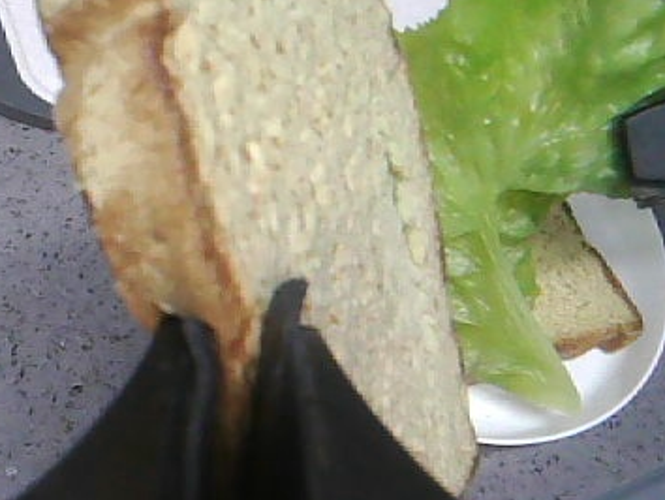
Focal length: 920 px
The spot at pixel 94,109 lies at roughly 11.2 cm from the camera.
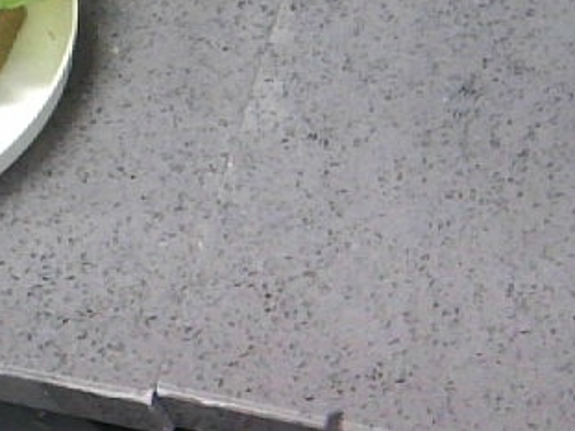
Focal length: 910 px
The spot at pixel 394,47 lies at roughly 37.2 cm from the camera.
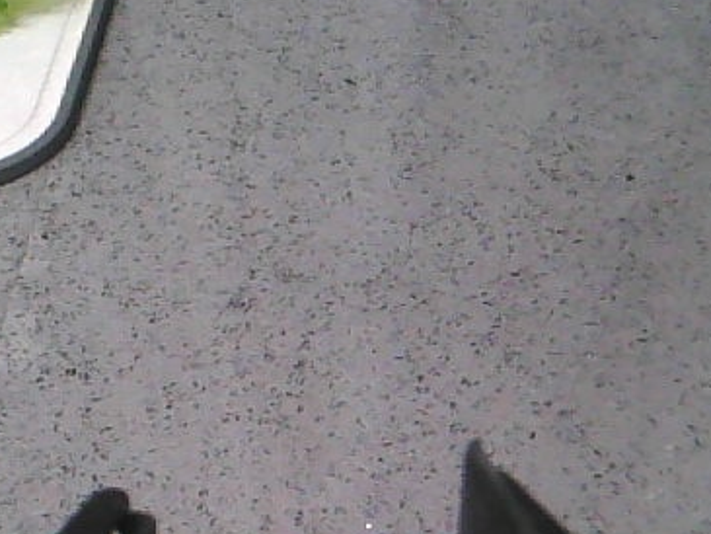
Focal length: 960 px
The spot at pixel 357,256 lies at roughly 36.5 cm from the camera.
